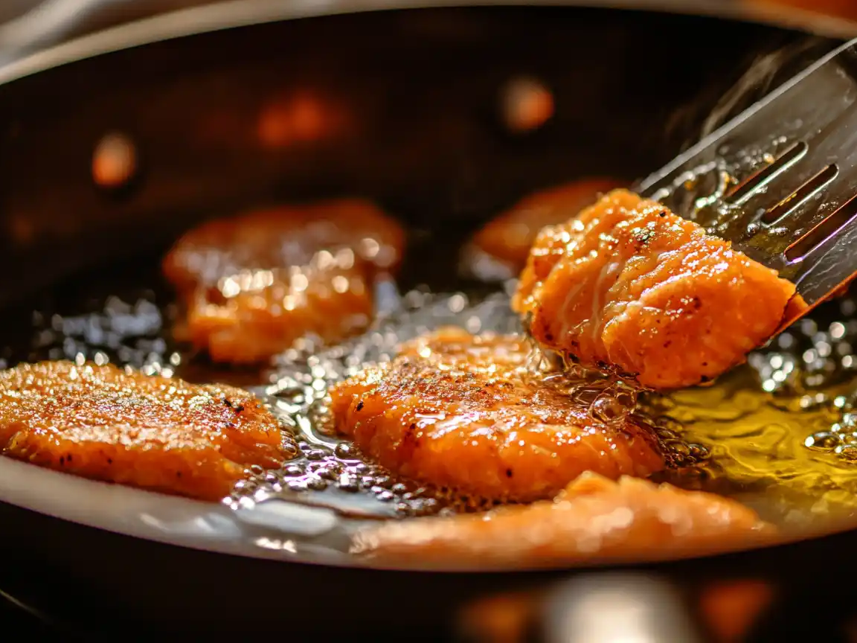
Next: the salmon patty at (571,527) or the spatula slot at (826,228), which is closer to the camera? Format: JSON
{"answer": "salmon patty"}
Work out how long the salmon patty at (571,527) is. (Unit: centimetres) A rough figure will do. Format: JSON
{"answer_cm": 8}
